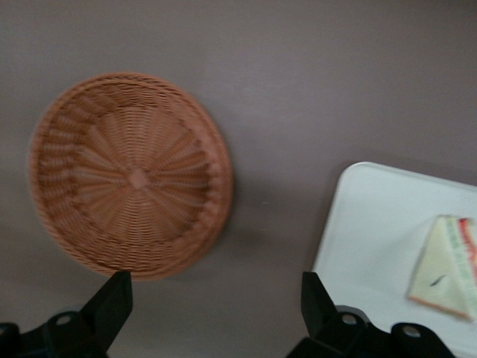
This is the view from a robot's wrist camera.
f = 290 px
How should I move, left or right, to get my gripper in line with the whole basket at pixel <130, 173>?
left
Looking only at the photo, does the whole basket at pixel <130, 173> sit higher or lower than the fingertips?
higher
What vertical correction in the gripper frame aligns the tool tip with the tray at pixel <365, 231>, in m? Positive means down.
+0.069
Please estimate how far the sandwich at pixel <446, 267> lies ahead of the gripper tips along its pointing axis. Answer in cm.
25.5
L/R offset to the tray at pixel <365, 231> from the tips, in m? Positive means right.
+0.206
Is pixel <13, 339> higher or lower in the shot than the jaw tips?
lower
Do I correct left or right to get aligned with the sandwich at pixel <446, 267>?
right
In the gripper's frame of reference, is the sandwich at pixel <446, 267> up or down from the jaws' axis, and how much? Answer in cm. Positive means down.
+12.0
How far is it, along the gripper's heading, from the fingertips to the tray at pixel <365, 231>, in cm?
27.1
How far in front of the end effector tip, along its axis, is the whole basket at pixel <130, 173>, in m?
0.288
